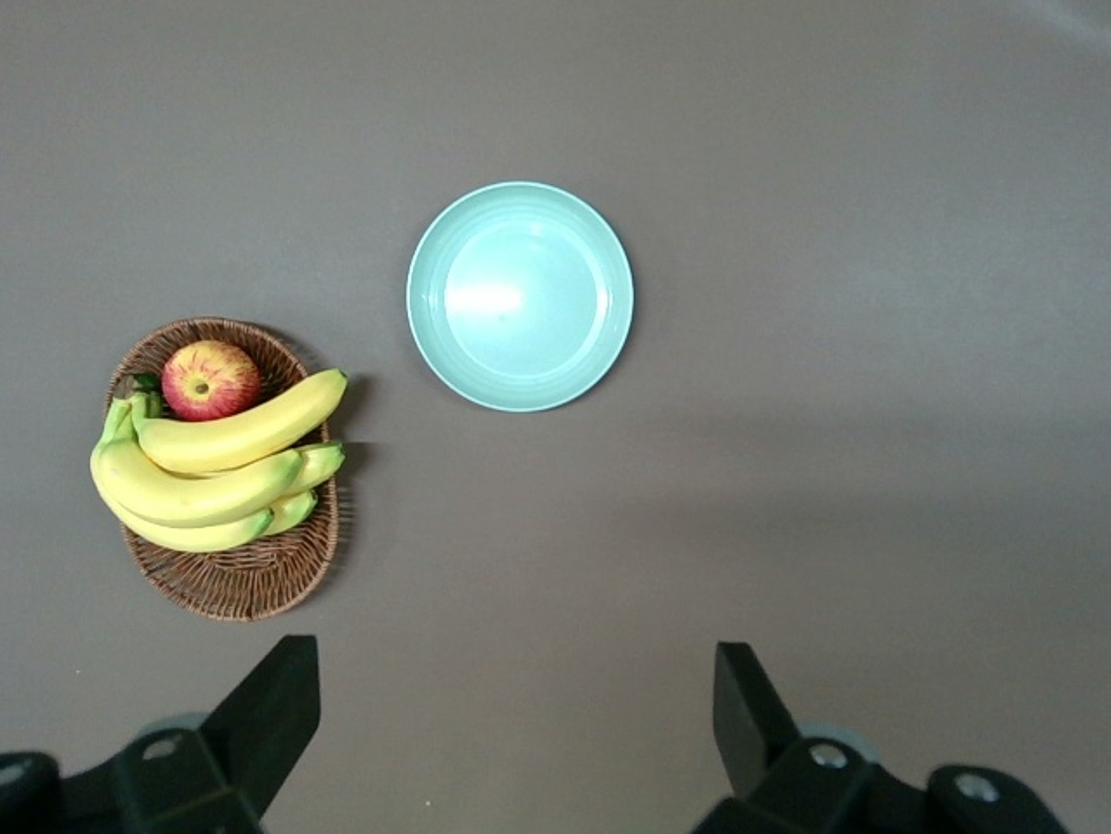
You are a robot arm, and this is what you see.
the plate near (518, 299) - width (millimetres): 198
